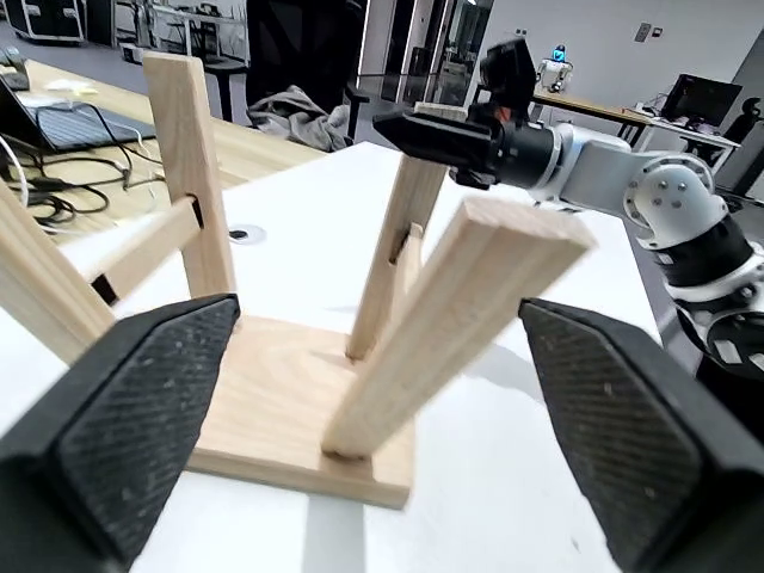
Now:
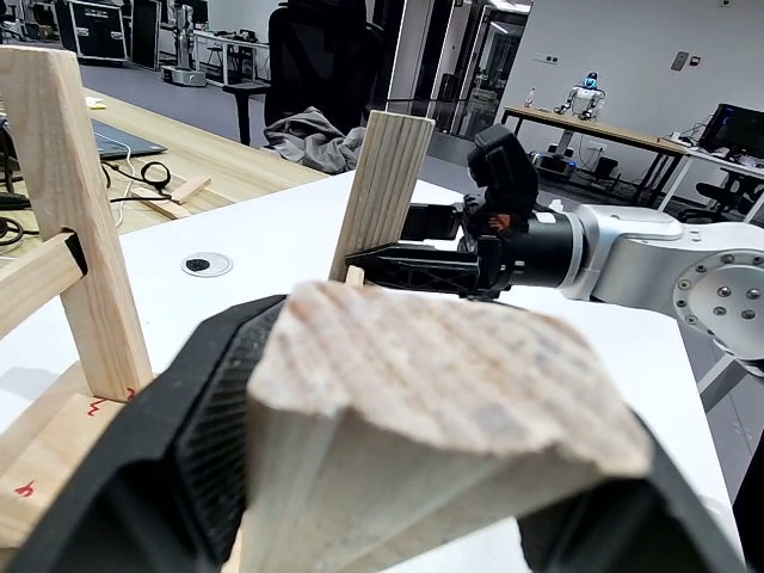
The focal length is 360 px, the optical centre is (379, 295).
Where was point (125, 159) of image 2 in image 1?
[137, 142]
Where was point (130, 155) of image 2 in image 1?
[141, 139]
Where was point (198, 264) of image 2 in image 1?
[238, 234]
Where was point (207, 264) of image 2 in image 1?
[245, 234]
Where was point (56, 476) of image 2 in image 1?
hidden
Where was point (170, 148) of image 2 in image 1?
hidden
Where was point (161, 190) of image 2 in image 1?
hidden
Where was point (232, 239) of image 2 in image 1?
[258, 212]
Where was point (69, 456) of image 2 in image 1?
hidden
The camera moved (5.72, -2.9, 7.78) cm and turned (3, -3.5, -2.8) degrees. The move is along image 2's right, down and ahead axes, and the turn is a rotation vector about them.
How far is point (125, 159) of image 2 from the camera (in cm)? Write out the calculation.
In image 1: (137, 142)
Lens distortion: small
Without the rotation = (137, 142) rotated by (-3, 3.5, 2.8) degrees = (179, 159)
Parallax in x = 179 - 125 = 54 px
Pixels from centre = 179 - 379 = -200 px
Depth = (focal length × move right - pixels from centre × move ahead) / parallax = (360 × 5.72 - (-200) × 7.78) / 54 = (2059.2 - (-1556)) / 54 = 3615.2 / 54 = 66.9 cm
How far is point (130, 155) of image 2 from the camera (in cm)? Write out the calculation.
In image 1: (141, 139)
Lens distortion: small
Without the rotation = (141, 139) rotated by (-3, 3.5, 2.8) degrees = (183, 156)
Parallax in x = 183 - 130 = 53 px
Pixels from centre = 183 - 379 = -196 px
Depth = (focal length × move right - pixels from centre × move ahead) / parallax = (360 × 5.72 - (-196) × 7.78) / 53 = (2059.2 - (-1524.88)) / 53 = 3584.08 / 53 = 67.6 cm
